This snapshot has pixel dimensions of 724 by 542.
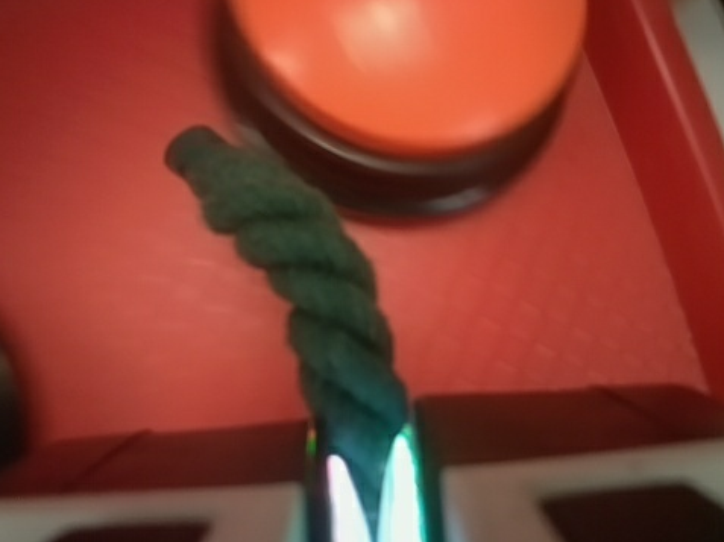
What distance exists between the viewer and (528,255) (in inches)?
5.03

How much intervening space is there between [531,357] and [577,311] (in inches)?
0.68

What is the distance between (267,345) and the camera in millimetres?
119

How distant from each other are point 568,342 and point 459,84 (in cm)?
7.2

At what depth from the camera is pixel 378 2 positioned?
0.303 feet

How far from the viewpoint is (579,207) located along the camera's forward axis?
131mm

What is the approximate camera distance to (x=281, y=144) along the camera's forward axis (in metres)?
0.10

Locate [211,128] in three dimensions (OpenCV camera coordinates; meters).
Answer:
(-0.036, -0.034, 0.121)

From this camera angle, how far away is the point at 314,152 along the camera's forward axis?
0.330 feet

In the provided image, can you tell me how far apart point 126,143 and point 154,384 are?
5.7cm

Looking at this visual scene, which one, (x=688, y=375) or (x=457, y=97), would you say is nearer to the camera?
(x=457, y=97)

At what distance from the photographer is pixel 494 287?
126mm

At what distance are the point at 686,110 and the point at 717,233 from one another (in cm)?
3.1

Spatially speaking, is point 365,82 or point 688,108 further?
point 688,108

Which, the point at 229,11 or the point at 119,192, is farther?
the point at 119,192

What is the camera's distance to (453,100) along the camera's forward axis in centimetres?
9.5

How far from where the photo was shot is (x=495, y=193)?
0.419ft

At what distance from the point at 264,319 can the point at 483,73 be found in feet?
0.23

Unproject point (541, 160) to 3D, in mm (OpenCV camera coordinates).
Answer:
(47, -29, 131)

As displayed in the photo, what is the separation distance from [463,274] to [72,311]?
0.09 m

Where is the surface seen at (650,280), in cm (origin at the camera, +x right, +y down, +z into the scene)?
(7.8, 0.2, 13.1)
